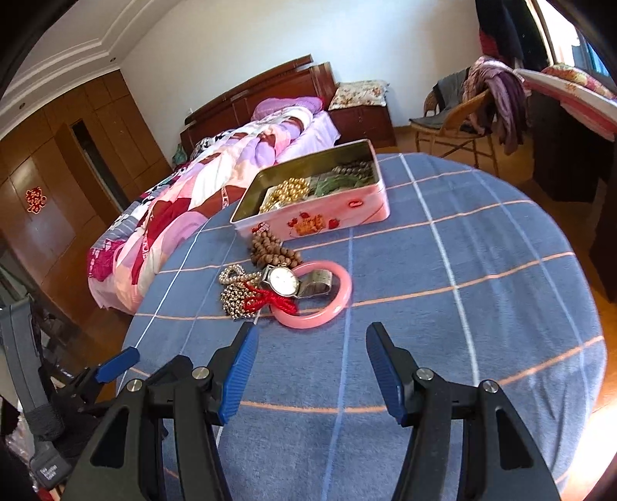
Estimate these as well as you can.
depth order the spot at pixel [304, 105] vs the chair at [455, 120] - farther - The spot at pixel [304, 105]
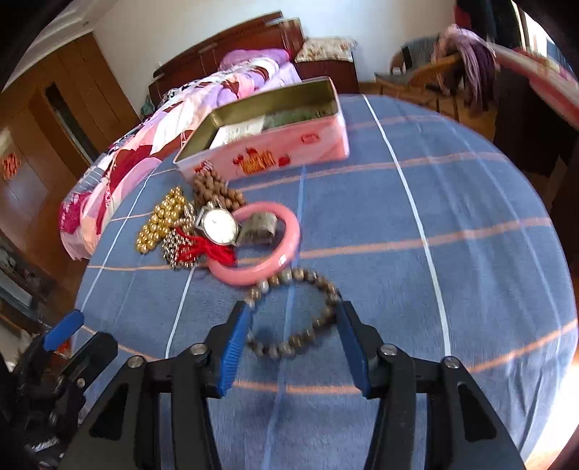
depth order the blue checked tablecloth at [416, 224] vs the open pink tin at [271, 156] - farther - The open pink tin
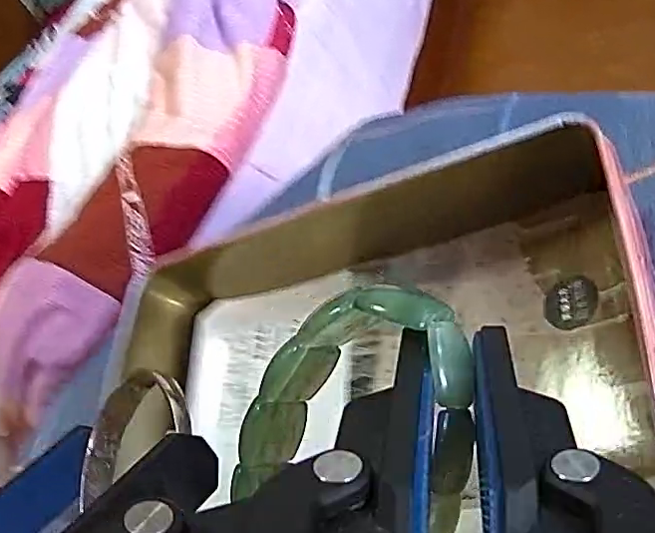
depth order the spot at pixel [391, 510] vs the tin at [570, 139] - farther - The tin at [570, 139]
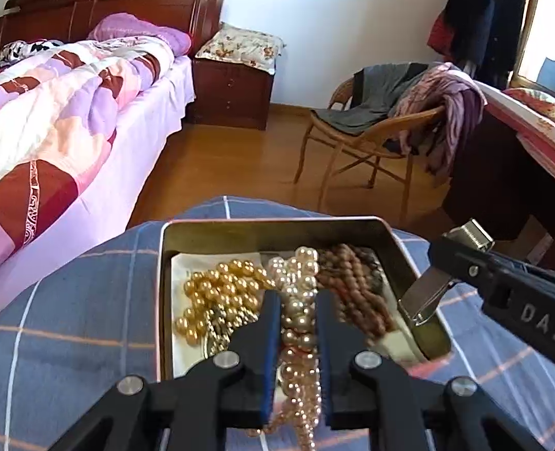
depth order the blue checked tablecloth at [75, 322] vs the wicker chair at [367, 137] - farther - The wicker chair
